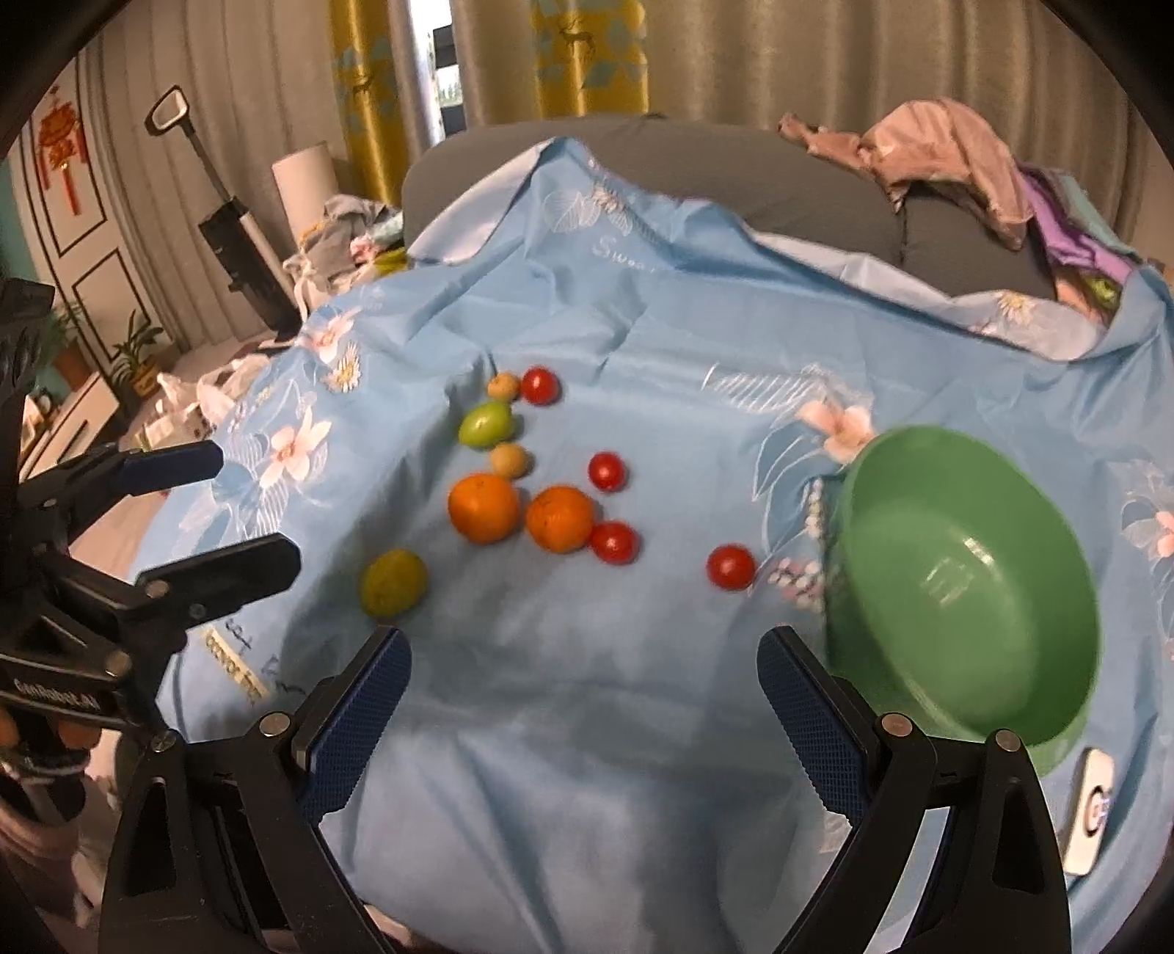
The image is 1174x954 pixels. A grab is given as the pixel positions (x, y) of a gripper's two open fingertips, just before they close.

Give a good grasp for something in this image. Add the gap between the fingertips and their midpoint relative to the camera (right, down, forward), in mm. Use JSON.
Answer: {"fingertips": [[575, 475], [639, 484]], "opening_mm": 45, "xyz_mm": [15, -17, 312]}

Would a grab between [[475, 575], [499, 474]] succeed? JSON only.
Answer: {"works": true}

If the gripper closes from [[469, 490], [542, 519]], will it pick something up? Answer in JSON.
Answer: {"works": false, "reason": "blocked"}

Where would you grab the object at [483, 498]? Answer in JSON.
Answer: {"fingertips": [[447, 565], [528, 481]]}

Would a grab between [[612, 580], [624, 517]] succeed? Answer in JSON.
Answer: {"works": true}

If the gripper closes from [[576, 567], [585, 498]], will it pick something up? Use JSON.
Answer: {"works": true}

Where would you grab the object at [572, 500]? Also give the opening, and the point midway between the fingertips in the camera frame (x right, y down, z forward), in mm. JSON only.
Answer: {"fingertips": [[568, 581], [589, 489]], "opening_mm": 71, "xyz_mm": [-3, 18, 281]}

